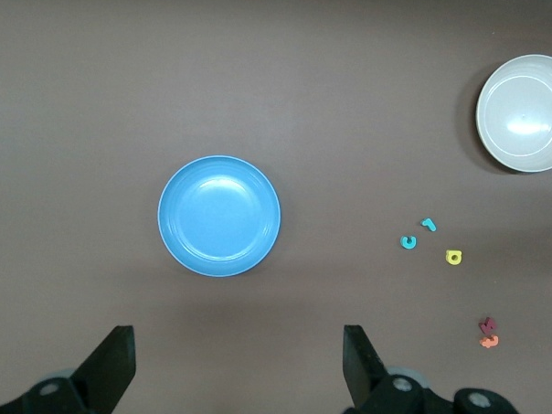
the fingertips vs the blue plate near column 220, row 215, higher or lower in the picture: Lower.
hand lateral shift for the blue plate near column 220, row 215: 6.0 centimeters left.
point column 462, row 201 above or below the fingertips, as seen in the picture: Above.
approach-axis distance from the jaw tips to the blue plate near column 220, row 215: 42.9 centimeters.
